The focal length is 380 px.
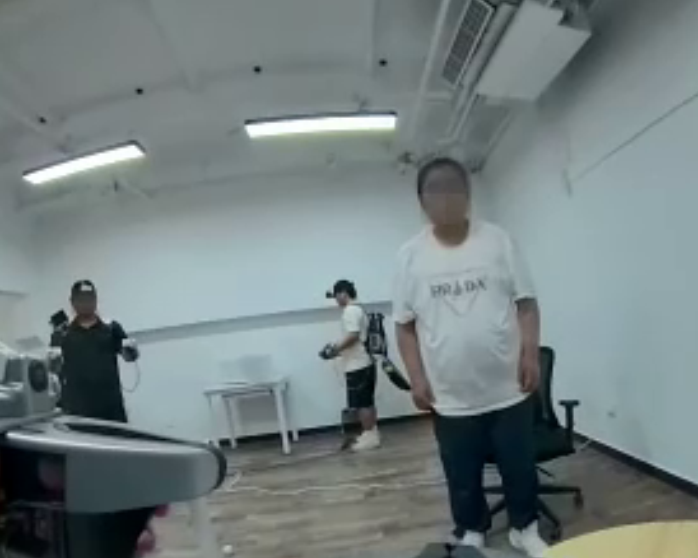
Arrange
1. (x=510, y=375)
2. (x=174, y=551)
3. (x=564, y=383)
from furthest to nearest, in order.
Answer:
(x=564, y=383), (x=174, y=551), (x=510, y=375)

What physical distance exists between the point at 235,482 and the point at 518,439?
256.4 centimetres

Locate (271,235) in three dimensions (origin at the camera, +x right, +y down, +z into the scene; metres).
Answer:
(-0.863, -0.485, 4.462)

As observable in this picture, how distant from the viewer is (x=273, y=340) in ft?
14.164

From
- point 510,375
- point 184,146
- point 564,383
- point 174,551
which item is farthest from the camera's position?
point 184,146

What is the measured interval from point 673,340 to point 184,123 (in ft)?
14.538

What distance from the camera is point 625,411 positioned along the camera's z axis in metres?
1.964

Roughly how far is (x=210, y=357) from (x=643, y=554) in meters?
4.442

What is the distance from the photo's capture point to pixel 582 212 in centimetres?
246.5

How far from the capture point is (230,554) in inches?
50.98

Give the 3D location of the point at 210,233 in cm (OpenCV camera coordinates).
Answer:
(-156.5, -53.6, 450.0)

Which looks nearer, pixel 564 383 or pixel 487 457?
pixel 487 457

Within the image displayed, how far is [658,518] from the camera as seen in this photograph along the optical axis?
1.237m

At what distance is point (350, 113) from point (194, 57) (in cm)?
135.8

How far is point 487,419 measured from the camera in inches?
52.66

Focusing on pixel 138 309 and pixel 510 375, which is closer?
pixel 510 375

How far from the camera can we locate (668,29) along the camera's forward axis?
1495 mm

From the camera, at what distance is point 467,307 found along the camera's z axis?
1.347m

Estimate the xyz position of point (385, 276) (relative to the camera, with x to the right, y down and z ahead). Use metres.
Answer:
(0.404, -0.033, 4.343)

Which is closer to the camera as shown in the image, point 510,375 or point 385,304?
point 510,375

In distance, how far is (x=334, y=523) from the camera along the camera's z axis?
2.014 metres

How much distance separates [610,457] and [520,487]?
1427 mm

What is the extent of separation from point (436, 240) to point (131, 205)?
4.337 metres
